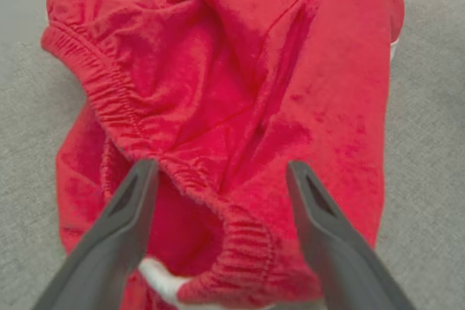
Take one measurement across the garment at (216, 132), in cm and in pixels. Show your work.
True span ~ 16.0 cm
Opposite edges: (60, 147), (384, 116)
Apparent span = sqrt((384 - 60)**2 + (147 - 116)**2) = 325 px
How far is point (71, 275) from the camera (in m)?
0.07
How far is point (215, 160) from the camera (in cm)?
16.2
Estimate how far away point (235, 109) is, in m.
0.18
